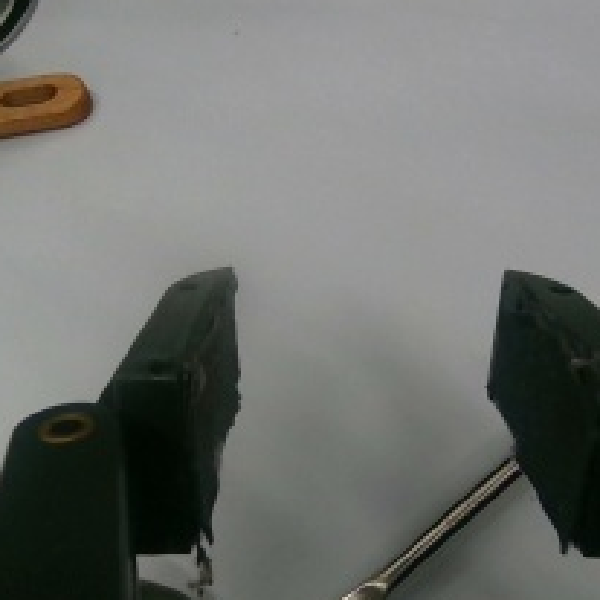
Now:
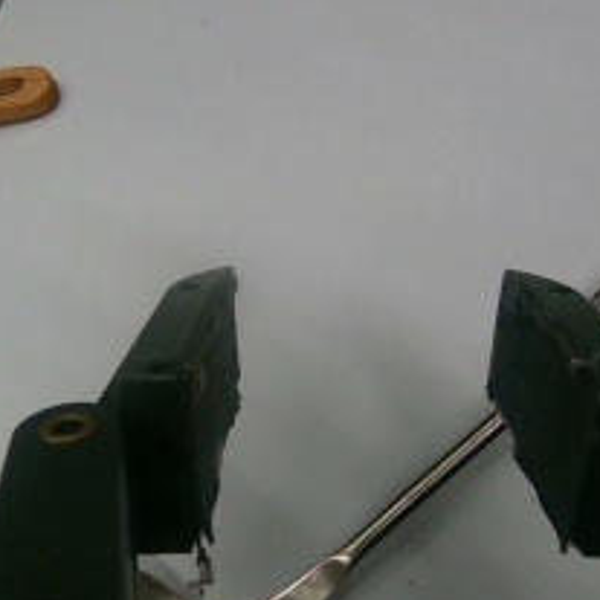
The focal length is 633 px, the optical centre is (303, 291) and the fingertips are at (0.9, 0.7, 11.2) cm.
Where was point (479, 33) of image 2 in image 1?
[503, 44]
